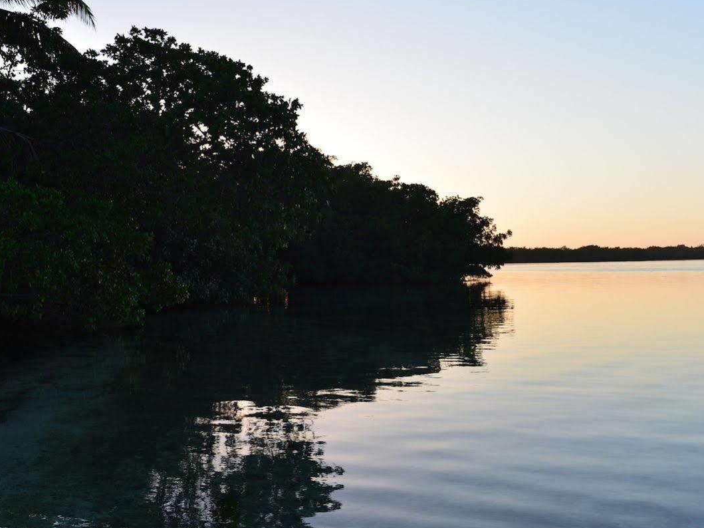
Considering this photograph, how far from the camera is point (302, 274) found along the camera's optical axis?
68.2 metres

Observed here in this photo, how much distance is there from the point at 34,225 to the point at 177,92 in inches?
432

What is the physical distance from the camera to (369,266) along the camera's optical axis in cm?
7200

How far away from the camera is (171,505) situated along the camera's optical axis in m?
7.33

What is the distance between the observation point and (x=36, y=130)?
21.9 metres

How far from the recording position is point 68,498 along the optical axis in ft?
24.5

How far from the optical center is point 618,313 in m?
33.5

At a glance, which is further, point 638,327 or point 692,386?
point 638,327

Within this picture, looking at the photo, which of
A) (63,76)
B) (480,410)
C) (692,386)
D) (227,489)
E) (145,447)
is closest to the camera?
(227,489)

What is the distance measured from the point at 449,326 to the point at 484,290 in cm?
3226

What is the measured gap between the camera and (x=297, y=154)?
28441mm

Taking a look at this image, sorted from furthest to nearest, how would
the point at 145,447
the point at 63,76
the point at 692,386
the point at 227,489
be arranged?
1. the point at 63,76
2. the point at 692,386
3. the point at 145,447
4. the point at 227,489

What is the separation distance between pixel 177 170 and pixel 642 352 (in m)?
12.9

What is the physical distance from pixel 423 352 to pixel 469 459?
11.7m

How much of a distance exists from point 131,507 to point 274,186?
71.6 feet

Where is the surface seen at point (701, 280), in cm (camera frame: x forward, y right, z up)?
(7131, 2806, -119)

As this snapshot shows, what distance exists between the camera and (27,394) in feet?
44.4

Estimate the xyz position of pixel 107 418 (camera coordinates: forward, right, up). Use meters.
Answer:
(11.49, -3.32, -2.09)

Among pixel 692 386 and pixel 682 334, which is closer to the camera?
pixel 692 386

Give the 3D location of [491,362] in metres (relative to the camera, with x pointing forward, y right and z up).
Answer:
(18.89, 2.98, -2.11)

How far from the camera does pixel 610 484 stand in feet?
27.9

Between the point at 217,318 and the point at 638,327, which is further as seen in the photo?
the point at 217,318

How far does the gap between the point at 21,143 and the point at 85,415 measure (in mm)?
11396
